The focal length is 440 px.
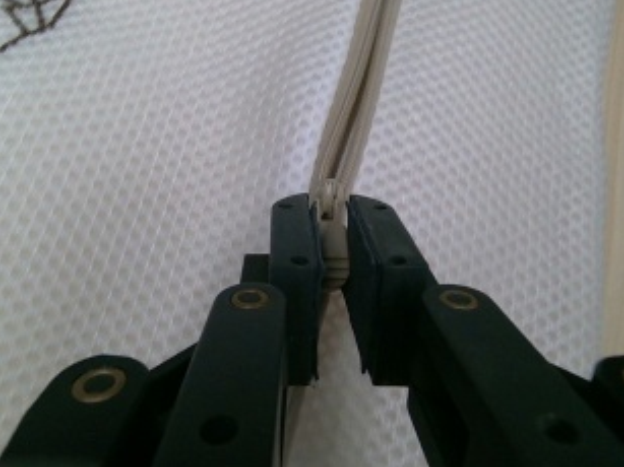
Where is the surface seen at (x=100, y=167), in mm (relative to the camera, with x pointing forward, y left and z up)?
(119, 58, 18)

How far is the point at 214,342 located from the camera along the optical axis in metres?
0.06

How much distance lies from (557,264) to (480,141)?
4.4cm

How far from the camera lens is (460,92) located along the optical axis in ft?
0.47

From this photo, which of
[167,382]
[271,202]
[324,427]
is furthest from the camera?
[271,202]

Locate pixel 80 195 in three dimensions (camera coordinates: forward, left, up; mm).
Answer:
(116, 62, 10)

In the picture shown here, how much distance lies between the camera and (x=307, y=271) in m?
0.07

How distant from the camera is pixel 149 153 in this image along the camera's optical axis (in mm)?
122

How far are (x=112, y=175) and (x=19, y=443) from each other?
8.5 cm

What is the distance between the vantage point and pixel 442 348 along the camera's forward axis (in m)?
0.06

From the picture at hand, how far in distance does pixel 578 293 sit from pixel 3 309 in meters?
0.16

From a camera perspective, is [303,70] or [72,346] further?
[303,70]

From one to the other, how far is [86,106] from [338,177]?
74mm

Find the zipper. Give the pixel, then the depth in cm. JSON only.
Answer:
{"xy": [366, 82], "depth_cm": 13.8}

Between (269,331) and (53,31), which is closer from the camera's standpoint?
(269,331)

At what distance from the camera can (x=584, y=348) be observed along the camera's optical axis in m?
0.13

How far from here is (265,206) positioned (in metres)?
0.12

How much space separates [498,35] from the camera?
152 millimetres
